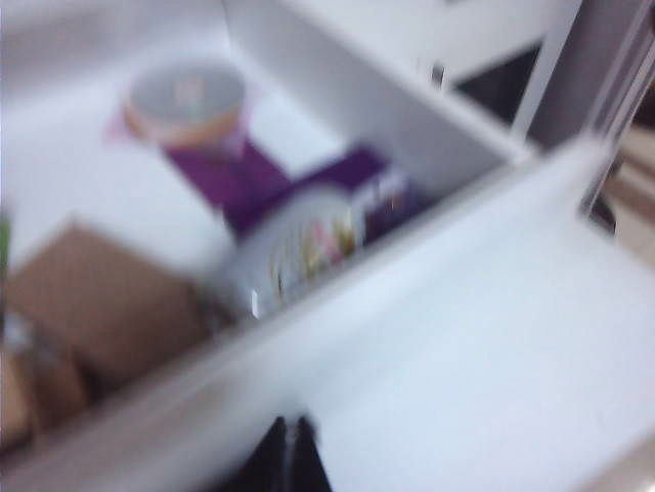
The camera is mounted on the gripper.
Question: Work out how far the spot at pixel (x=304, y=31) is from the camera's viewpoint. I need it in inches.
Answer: 16.9 in

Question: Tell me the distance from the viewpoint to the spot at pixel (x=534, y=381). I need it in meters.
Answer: 0.329 m

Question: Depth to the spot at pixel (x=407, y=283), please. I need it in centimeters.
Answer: 25.3 cm

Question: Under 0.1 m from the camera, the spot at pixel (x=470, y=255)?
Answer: No

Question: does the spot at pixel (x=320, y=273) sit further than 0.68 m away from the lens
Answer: No

